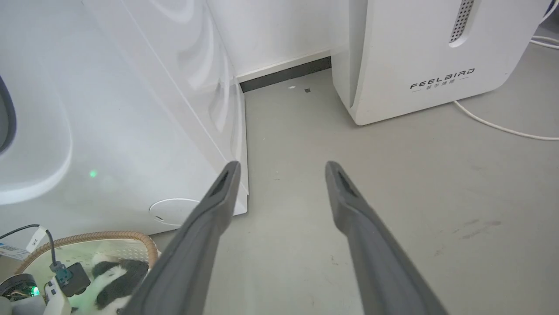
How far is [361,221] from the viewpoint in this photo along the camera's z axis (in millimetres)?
77

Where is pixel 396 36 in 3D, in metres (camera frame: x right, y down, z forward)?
(0.210, -0.213, 0.374)

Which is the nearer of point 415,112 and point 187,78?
point 187,78

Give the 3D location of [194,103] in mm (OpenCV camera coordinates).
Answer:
(-128, -80, 328)

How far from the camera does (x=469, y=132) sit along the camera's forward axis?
18.73 inches

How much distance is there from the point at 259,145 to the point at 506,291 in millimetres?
566

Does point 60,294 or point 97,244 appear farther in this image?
point 97,244

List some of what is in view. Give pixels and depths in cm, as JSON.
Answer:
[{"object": "washing machine", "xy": [109, 110], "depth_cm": 23.4}]

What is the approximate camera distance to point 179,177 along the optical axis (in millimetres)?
336

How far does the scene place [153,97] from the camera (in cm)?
23.2

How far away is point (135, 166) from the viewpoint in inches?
11.91

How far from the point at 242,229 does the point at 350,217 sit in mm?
423

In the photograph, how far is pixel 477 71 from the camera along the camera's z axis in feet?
1.496

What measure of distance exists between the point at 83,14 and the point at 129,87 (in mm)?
69

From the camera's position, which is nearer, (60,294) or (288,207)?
(60,294)

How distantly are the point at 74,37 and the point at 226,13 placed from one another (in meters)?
0.551

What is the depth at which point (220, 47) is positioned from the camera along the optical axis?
62.6cm

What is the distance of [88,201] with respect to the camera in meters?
0.349
